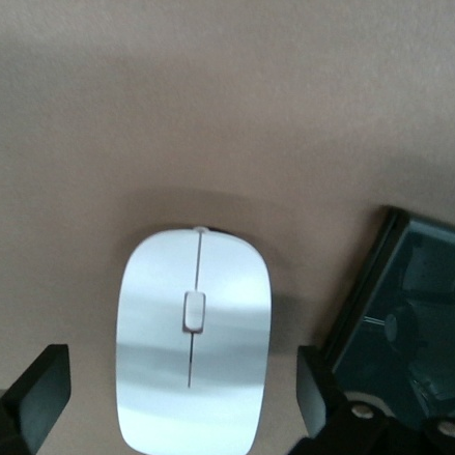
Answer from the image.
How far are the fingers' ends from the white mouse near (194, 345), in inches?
1.1
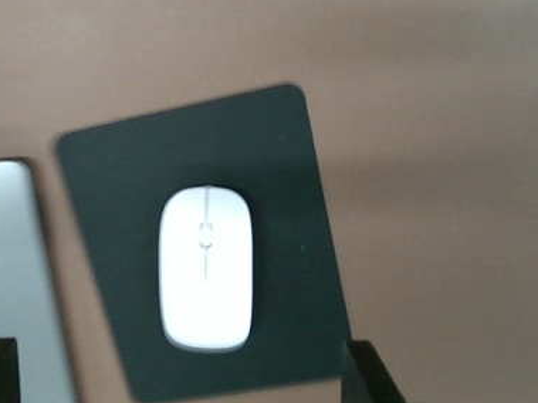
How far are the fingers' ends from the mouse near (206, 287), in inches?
7.2
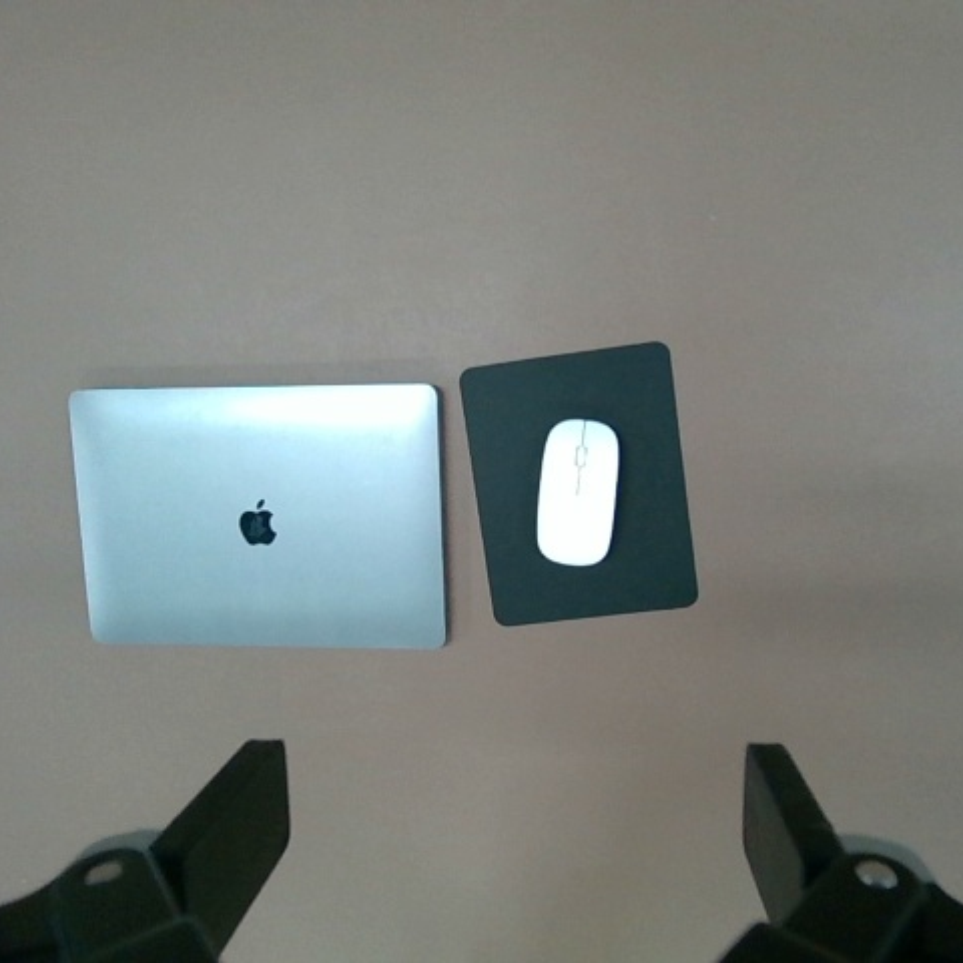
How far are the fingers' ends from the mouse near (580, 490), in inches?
16.9
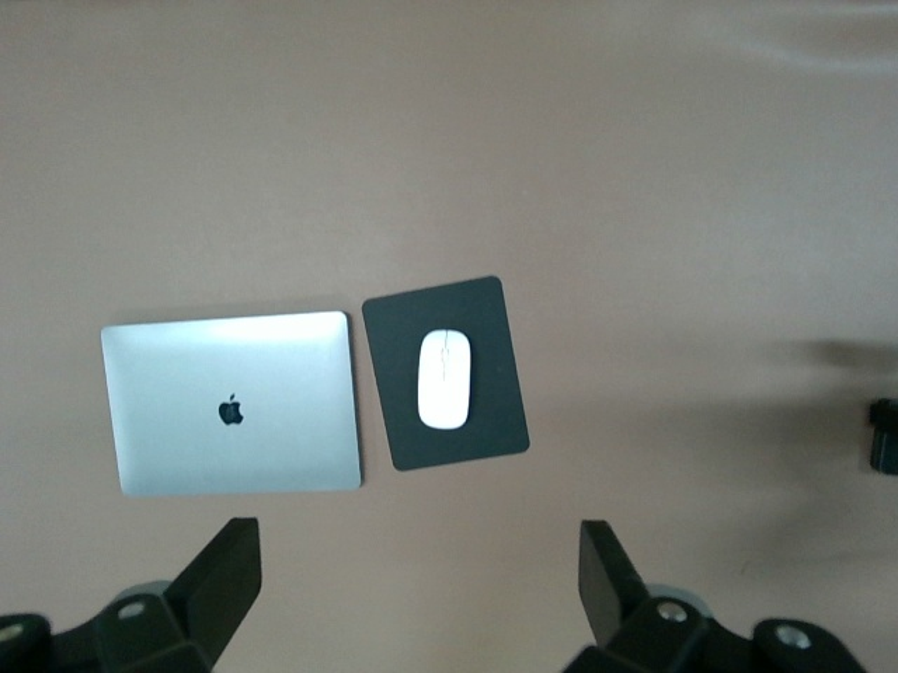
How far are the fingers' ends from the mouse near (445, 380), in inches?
17.7
